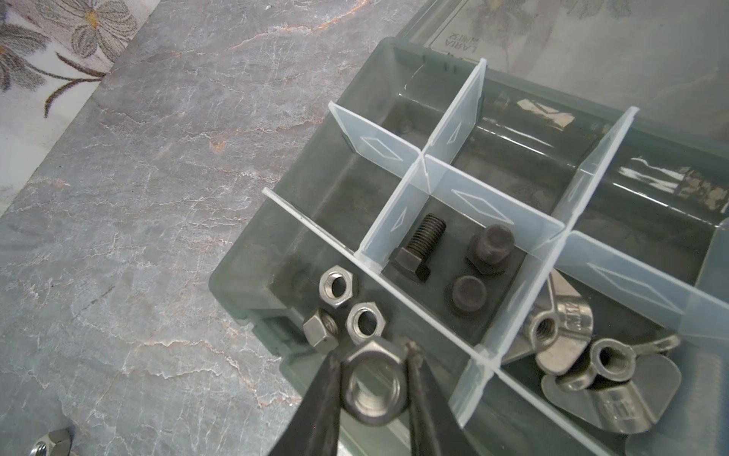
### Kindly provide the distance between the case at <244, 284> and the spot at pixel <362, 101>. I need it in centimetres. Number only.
14.5

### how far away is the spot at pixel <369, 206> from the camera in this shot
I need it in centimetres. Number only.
19.5

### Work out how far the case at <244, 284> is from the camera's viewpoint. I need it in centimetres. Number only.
17.3

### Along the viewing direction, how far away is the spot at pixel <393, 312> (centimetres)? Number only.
16.7

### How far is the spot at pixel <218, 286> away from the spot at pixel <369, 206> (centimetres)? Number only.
11.0

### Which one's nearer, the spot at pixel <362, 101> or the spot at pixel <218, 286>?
spot at pixel <218, 286>

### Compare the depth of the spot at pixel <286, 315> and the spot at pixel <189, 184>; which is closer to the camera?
spot at pixel <286, 315>

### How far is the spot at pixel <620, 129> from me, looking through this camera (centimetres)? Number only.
11.4

